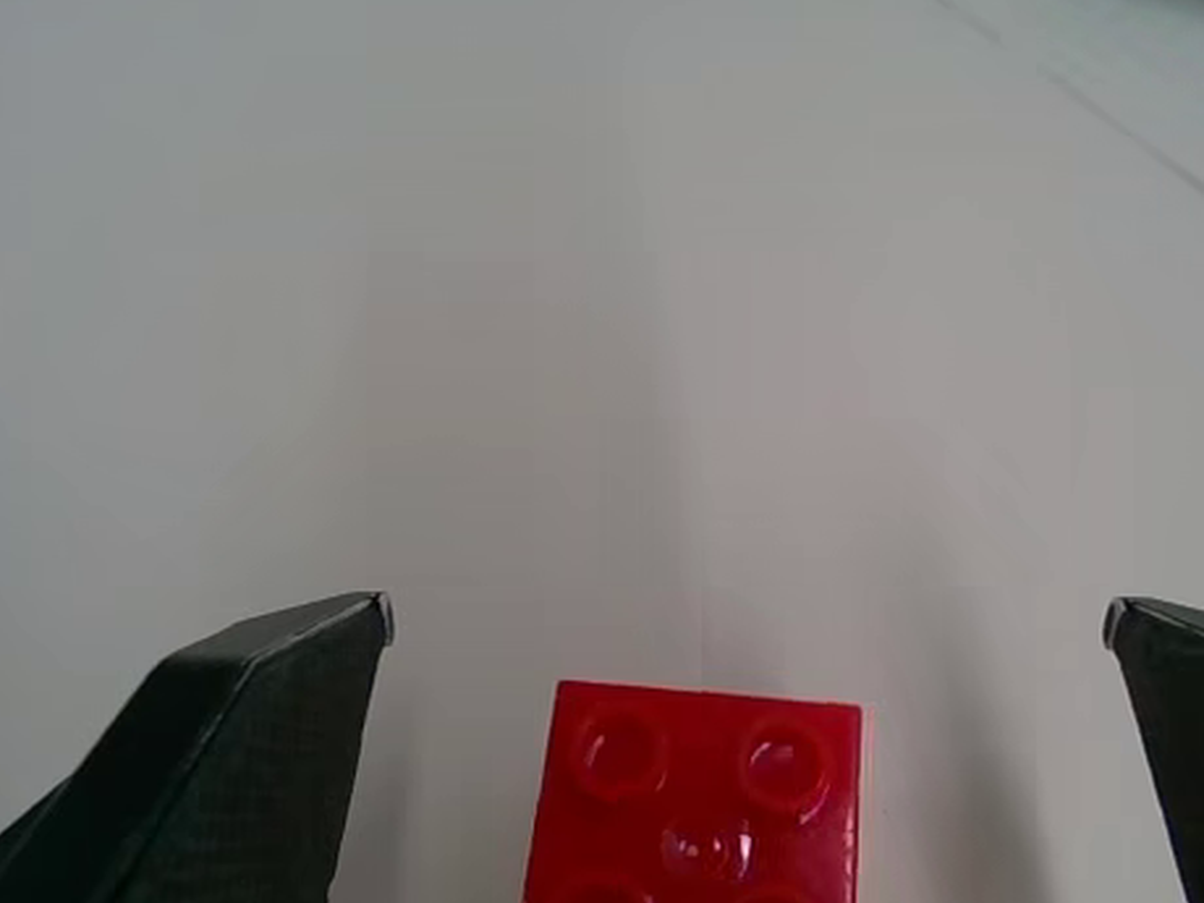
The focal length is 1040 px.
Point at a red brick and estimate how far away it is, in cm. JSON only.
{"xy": [689, 859], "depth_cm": 9.3}
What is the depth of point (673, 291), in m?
0.177
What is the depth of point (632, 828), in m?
0.095
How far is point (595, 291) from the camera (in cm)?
17.7
